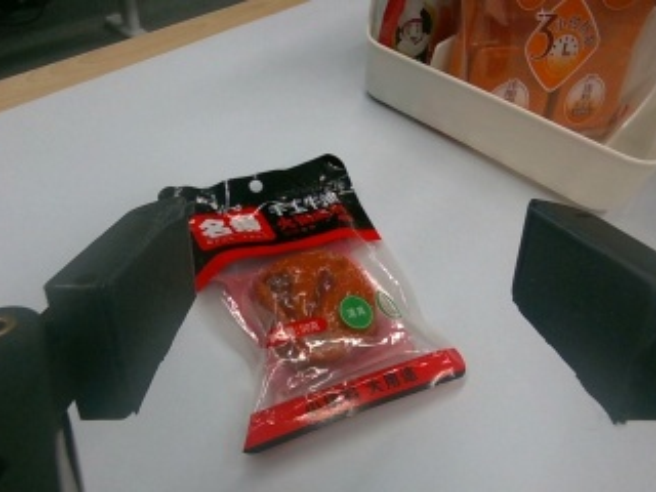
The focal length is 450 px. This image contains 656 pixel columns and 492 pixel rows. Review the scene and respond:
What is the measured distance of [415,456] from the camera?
0.192 metres

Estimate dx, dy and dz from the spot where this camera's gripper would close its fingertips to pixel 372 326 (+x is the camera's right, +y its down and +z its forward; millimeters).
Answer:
(17, 43, 103)

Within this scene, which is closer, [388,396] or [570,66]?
[388,396]

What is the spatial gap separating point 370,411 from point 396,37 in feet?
0.865

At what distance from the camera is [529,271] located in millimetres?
95

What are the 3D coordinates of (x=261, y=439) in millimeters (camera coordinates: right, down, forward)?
(-27, 78, 178)

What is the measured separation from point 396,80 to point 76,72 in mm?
264

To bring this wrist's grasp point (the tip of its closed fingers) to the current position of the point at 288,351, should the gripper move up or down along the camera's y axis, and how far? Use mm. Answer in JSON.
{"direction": "down", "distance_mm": 51}

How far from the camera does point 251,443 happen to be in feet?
0.579

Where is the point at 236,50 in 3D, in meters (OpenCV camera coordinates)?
(-0.083, -0.178, 0.403)

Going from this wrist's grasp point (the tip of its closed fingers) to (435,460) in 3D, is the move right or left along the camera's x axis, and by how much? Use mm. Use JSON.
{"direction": "right", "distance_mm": 42}

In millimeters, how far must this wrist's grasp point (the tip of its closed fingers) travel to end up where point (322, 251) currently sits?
135

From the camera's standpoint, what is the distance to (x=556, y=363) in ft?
0.753

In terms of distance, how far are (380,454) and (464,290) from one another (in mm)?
106

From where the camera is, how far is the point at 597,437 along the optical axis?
20.6 centimetres

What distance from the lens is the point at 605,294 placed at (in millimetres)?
77

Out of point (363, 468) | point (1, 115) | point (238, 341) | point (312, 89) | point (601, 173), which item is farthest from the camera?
point (312, 89)

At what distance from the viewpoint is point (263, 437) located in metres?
0.178

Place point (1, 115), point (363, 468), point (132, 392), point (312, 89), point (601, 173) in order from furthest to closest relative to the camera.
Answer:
point (312, 89), point (1, 115), point (601, 173), point (363, 468), point (132, 392)

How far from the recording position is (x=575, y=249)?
0.083m

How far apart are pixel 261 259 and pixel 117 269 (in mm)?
160

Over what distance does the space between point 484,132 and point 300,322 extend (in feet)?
0.666

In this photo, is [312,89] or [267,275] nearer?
[267,275]

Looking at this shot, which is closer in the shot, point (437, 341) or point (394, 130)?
point (437, 341)

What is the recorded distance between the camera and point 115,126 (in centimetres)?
31.4

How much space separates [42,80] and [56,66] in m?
0.028

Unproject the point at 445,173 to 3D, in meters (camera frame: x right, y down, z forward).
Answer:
(0.085, -0.052, 0.321)
